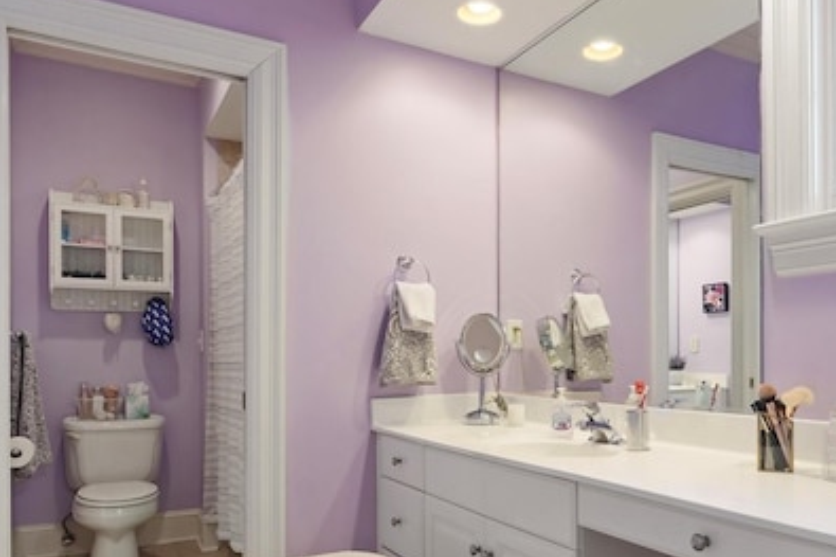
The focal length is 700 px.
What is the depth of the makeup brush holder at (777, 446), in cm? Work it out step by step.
Edges: (767, 414), (767, 471)
Actual size ≈ 12.8 cm
Size in the image = 471 − 414 = 57 px
Distance = focal length × actual size / size in the image = 700 × 12.8 / 57 = 157.2 cm
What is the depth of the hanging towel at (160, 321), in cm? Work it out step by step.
Edges: (154, 295), (159, 347)
Actual size ≈ 28.7 cm
Size in the image = √((159 − 154)² + (347 − 295)²) = 52 px
Distance = focal length × actual size / size in the image = 700 × 28.7 / 52 = 386.3 cm
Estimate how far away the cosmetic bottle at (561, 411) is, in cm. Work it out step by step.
Edges: (561, 389), (561, 434)
Actual size ≈ 15.1 cm
Size in the image = 434 − 389 = 45 px
Distance = focal length × actual size / size in the image = 700 × 15.1 / 45 = 234.9 cm
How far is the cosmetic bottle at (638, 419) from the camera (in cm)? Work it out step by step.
Edges: (637, 379), (637, 450)
Actual size ≈ 19.8 cm
Size in the image = 450 − 379 = 71 px
Distance = focal length × actual size / size in the image = 700 × 19.8 / 71 = 195.2 cm
